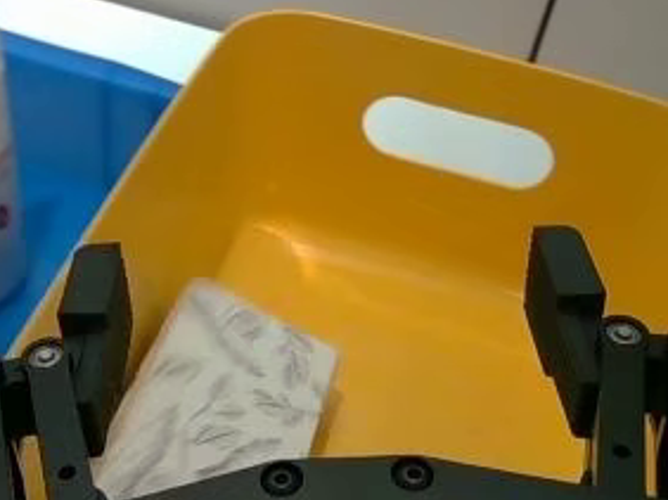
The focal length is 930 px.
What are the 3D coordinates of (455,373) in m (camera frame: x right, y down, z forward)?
(0.052, 0.052, 0.411)

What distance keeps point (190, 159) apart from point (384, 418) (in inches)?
5.23

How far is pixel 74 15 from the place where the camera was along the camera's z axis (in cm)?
55.9

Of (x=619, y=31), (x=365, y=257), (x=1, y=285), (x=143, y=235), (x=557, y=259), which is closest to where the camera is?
(x=557, y=259)

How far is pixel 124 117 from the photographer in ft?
1.352

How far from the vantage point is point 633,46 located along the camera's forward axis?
1.714 feet

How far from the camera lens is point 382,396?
395 mm

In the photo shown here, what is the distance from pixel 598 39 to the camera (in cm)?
52.4

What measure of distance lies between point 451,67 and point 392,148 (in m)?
0.175

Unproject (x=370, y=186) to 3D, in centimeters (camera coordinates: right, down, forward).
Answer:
(1.6, -2.9, 41.6)

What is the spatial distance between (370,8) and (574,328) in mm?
406

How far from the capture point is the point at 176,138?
32.4 centimetres

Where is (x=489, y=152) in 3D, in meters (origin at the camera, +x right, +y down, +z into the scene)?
(0.087, -0.055, 0.526)

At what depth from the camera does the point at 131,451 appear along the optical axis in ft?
1.044

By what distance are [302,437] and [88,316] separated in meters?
0.183

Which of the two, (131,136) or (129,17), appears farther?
(129,17)

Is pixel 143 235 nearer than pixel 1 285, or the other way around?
pixel 143 235

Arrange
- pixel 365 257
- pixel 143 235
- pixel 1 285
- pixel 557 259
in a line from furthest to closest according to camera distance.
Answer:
pixel 365 257 → pixel 1 285 → pixel 143 235 → pixel 557 259

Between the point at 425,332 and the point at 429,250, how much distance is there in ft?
0.131

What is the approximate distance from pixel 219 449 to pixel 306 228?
0.140m

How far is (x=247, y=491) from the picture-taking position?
12.0cm

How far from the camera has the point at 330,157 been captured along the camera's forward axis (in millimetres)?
410

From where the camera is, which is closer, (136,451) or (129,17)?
(136,451)
